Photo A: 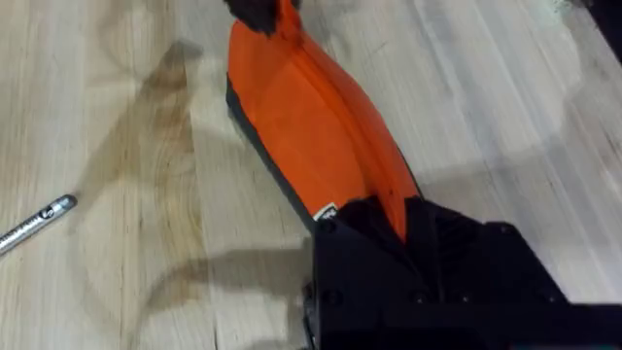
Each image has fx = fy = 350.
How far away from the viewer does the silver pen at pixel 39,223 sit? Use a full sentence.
The camera depth at the silver pen at pixel 39,223 is 27.2 centimetres.
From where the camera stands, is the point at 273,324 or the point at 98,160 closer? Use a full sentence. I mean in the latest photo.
Of the point at 273,324 and the point at 98,160, the camera is closer to the point at 273,324.
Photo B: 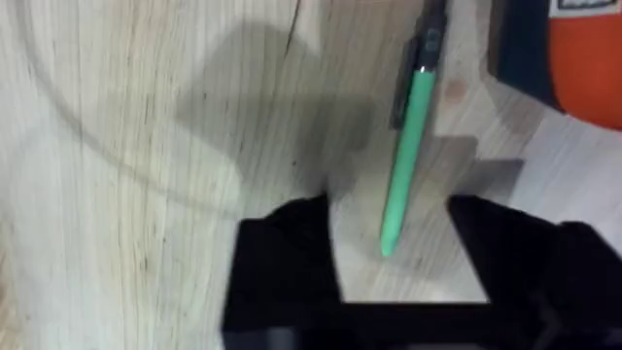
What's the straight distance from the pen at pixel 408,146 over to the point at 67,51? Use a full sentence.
The straight-line distance between the pen at pixel 408,146 and the point at 67,51 is 16.7 centimetres.
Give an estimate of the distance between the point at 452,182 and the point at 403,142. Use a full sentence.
As the crow flies, the point at 452,182 to the point at 403,142 is 4.4 centimetres.
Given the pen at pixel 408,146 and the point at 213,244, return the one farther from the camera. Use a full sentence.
Measured from the camera, the farther of the pen at pixel 408,146 and the point at 213,244 is the point at 213,244.
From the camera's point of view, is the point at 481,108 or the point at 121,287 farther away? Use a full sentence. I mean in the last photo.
Looking at the point at 121,287 and the point at 481,108, the one further back is the point at 121,287.
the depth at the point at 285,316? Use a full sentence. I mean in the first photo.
The depth of the point at 285,316 is 25.1 centimetres.
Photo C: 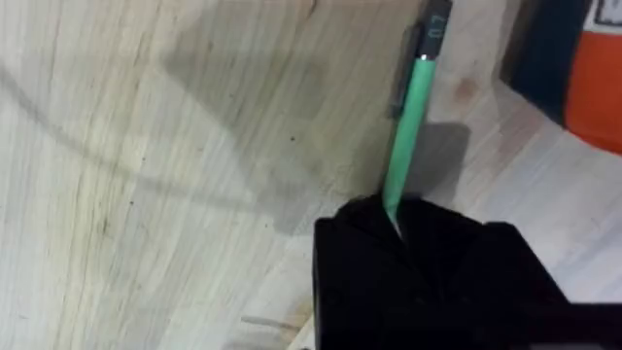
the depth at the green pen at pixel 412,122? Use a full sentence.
In this image, the depth of the green pen at pixel 412,122 is roughly 17.4 centimetres.
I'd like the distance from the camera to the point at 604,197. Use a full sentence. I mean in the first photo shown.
Looking through the camera, the point at 604,197 is about 27.3 centimetres away.
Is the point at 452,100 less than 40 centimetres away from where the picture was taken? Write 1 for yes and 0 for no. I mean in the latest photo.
1
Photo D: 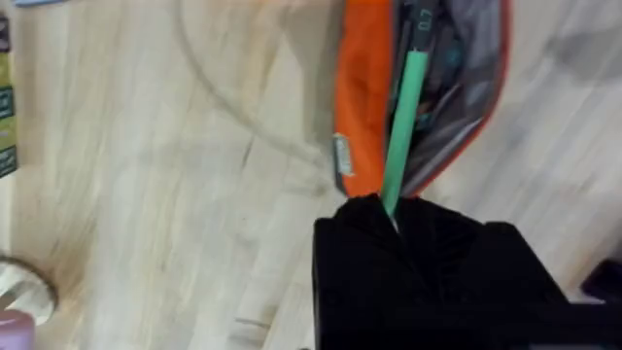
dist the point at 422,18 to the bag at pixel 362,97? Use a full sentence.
In the real scene, the point at 422,18 and the bag at pixel 362,97 are separated by 8.5 centimetres, point to point.
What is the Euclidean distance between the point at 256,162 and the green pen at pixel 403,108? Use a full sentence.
The real-world distance between the point at 256,162 and the green pen at pixel 403,108 is approximately 20.2 centimetres.
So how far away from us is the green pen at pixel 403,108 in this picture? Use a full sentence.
The distance from the camera to the green pen at pixel 403,108 is 18.9 centimetres.
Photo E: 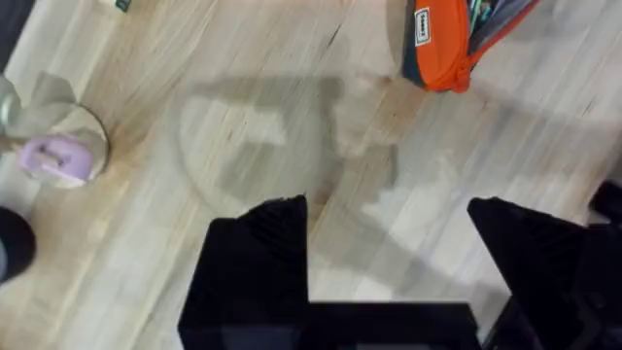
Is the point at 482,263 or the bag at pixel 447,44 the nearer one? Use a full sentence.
Between the point at 482,263 and the bag at pixel 447,44, the one more in the foreground is the bag at pixel 447,44.
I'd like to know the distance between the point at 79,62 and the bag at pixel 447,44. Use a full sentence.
Measured in 3D, the distance from the point at 79,62 to the bag at pixel 447,44 is 41.6 centimetres.
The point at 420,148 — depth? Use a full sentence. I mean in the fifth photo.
Measured from the camera, the point at 420,148 is 45.4 centimetres away.
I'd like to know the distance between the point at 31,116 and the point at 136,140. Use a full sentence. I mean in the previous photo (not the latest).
From the point at 31,116 to the point at 136,140 it is 10.4 centimetres.
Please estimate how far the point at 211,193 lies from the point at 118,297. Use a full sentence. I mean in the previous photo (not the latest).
Measured point to point, the point at 211,193 and the point at 118,297 are 19.3 centimetres apart.
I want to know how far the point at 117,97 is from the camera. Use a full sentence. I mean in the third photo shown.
The camera's distance to the point at 117,97 comes out to 16.3 centimetres.
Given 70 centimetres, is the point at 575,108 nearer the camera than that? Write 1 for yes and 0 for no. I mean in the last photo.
1
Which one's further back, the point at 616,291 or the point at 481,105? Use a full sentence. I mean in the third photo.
Between the point at 616,291 and the point at 481,105, the more distant from the lens is the point at 616,291.
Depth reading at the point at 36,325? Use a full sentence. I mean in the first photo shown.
The point at 36,325 is at a depth of 25.4 centimetres.
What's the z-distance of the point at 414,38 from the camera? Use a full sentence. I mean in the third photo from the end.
From the lens, the point at 414,38 is about 16.0 centimetres away.
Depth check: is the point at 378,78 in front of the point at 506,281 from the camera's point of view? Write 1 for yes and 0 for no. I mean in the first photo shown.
0
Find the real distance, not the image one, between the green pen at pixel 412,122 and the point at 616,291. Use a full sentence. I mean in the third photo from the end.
A string stretched from the green pen at pixel 412,122 to the point at 616,291 would measure 23.5 centimetres.
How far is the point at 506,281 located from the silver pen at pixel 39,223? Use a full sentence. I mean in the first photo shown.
The vector from the point at 506,281 to the silver pen at pixel 39,223 has a length of 31.4 centimetres.
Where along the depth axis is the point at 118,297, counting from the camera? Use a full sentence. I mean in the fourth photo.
The point at 118,297 appears at a camera distance of 43.5 centimetres.
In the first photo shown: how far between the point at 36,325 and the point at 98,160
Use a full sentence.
The distance from the point at 36,325 to the point at 98,160 is 12.9 centimetres.
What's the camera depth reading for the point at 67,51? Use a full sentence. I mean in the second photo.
The range from the camera to the point at 67,51 is 16.0 centimetres.
